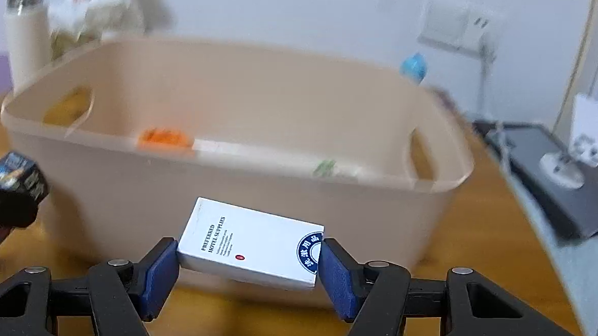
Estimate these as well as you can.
**Which direction on screen, down or up, brings the beige plastic bin near (265, 112) to the white box near (225, 239)?
A. down
B. up**
A. down

**Is the white box near (225, 239) a place that the beige plastic bin near (265, 112) reaches by moving closer to the camera or farther from the camera?
A. farther
B. closer**
B. closer

**Does the white box near (225, 239) measure more than 1.2cm in width?
A. Yes
B. No**
A. Yes

